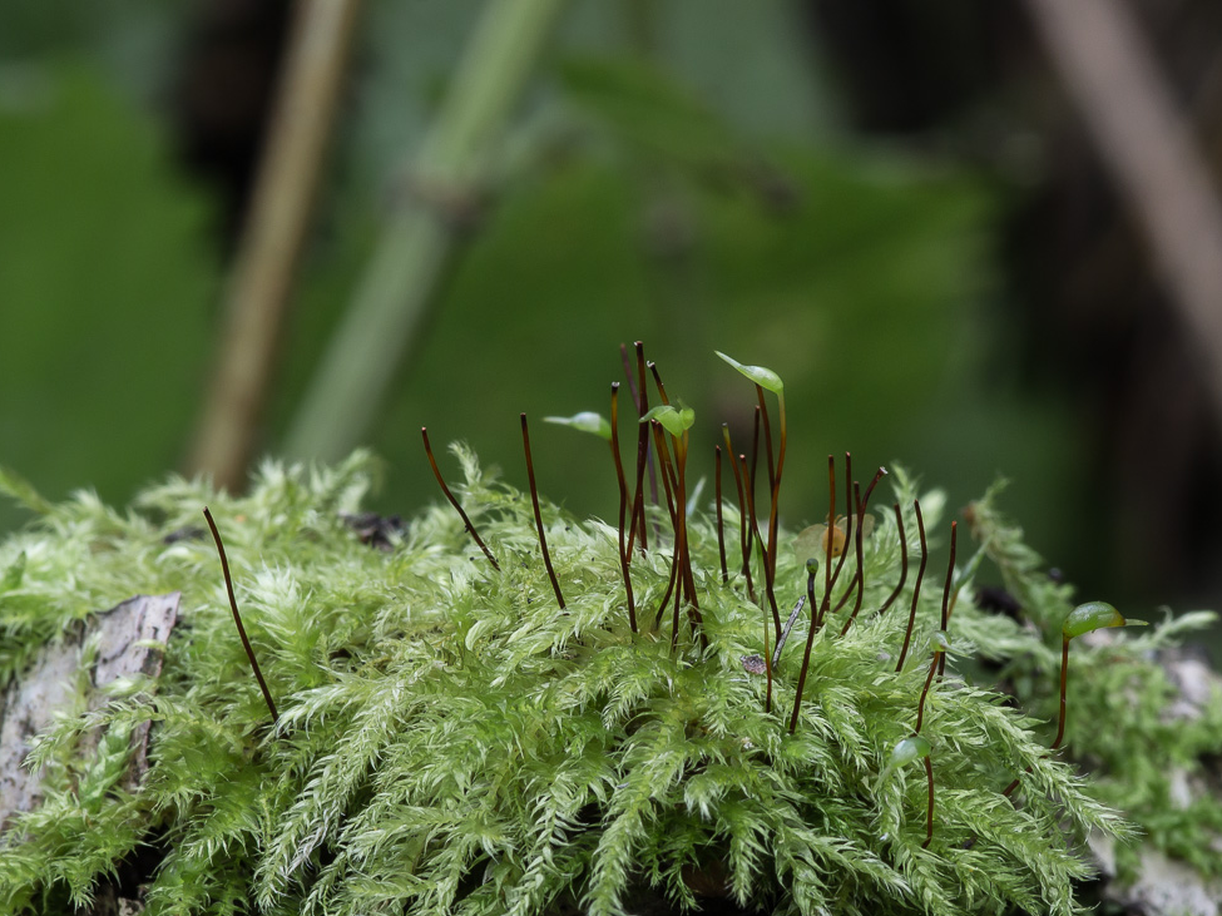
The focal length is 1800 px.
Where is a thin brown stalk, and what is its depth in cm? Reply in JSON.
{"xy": [622, 518], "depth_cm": 10.1}
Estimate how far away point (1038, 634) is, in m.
0.114
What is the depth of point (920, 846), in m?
0.096
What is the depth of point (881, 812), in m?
0.096
